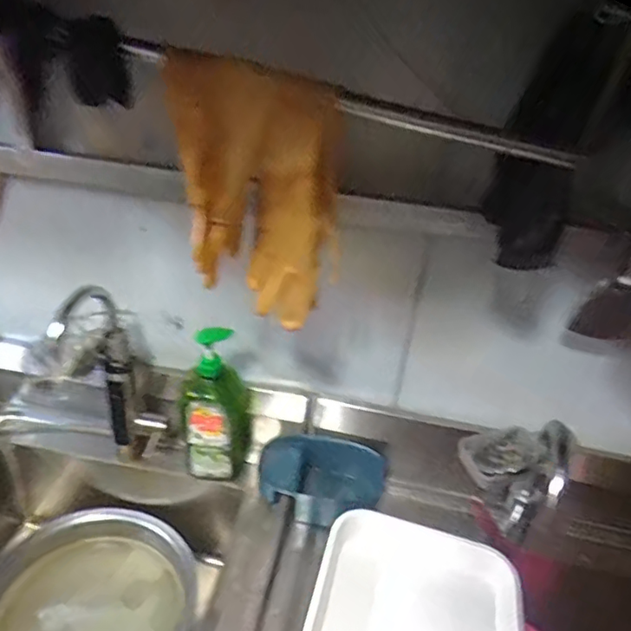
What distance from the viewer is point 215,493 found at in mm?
1070

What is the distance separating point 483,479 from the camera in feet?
2.604

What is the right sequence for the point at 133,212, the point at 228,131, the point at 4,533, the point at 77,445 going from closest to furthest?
the point at 228,131 → the point at 133,212 → the point at 77,445 → the point at 4,533

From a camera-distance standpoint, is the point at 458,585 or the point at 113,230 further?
the point at 113,230

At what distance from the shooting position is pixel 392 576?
634 millimetres

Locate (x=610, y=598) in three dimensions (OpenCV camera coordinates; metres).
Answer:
(0.526, 0.504, 1.020)

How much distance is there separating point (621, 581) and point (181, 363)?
864mm

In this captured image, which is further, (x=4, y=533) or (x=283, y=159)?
(x=4, y=533)

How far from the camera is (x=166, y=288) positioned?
948 mm

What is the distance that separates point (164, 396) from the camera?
1002 mm

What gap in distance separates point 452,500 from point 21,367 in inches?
32.22

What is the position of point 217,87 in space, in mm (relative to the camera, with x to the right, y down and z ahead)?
(-98, -230, 576)

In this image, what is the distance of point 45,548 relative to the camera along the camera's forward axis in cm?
98.5

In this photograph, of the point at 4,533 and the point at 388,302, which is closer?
the point at 388,302

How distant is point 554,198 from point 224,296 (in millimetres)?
518

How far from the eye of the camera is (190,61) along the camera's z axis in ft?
1.920

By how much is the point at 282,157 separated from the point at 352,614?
48.7 centimetres

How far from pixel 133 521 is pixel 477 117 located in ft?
2.894

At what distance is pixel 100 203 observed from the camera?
88.1cm

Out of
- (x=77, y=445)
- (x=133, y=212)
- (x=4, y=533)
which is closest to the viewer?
(x=133, y=212)

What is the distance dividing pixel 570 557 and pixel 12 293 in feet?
3.579

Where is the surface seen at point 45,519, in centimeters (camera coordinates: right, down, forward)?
(-53.9, 40.8, 114.4)

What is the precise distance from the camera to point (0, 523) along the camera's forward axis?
1.129 m
